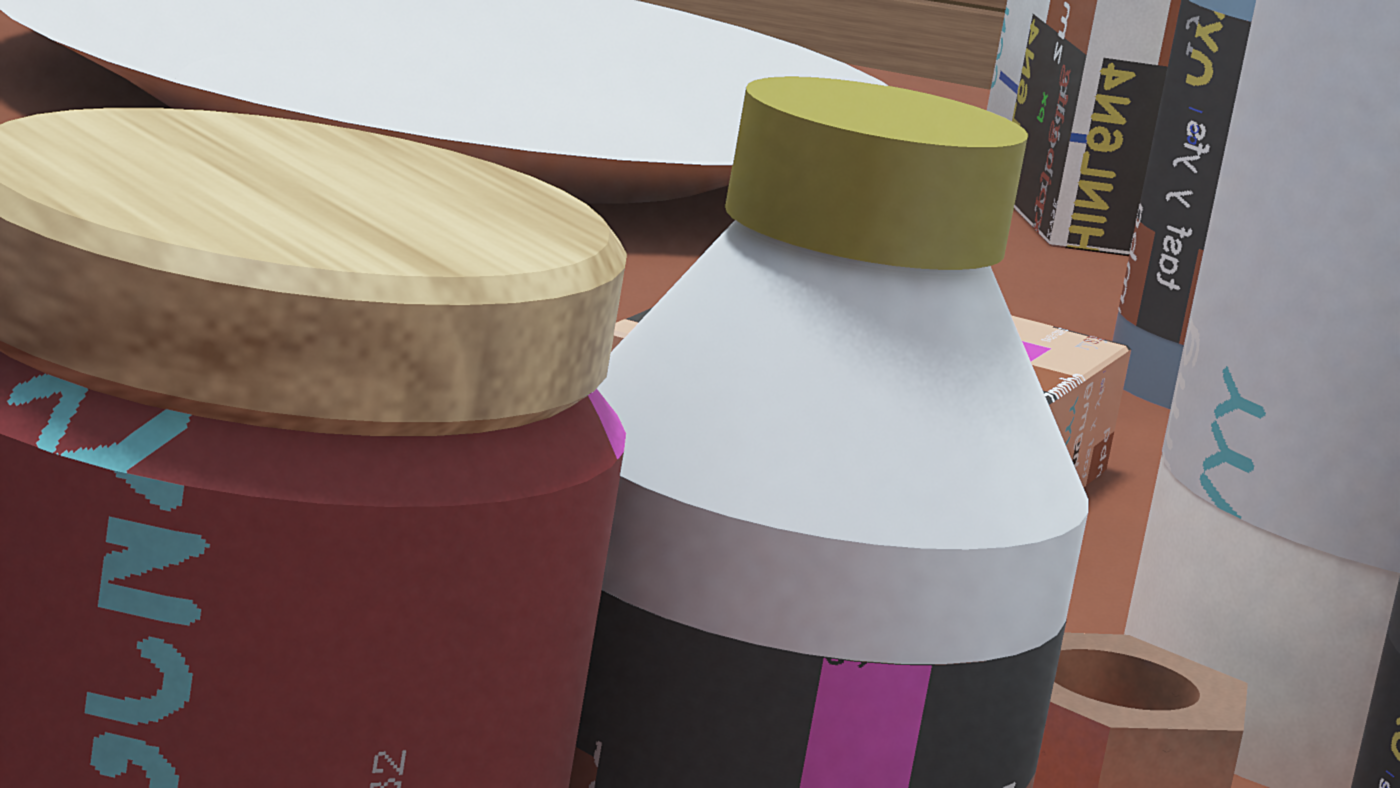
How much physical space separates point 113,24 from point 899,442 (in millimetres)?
622

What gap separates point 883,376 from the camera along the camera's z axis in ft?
1.148

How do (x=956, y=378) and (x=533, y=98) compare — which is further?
(x=533, y=98)

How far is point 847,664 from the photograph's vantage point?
0.348m

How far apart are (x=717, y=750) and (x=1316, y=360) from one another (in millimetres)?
209

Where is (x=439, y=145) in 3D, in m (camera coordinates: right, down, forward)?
(-0.061, -0.058, 0.811)

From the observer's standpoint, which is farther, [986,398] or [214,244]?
[986,398]

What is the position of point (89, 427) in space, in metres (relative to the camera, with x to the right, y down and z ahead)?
(-0.054, 0.003, 0.307)

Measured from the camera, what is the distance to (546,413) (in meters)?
0.321

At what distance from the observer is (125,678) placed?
1.012 feet

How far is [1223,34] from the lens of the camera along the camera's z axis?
2.457ft

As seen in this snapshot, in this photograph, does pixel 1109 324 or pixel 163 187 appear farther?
pixel 1109 324

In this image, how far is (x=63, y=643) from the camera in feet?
1.015

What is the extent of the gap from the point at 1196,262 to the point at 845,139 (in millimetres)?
421

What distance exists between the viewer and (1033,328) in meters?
0.701

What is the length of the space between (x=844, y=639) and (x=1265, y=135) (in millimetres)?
219

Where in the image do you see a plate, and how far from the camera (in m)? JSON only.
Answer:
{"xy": [460, 77], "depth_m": 0.981}

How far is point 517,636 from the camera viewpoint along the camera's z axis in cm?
32.1
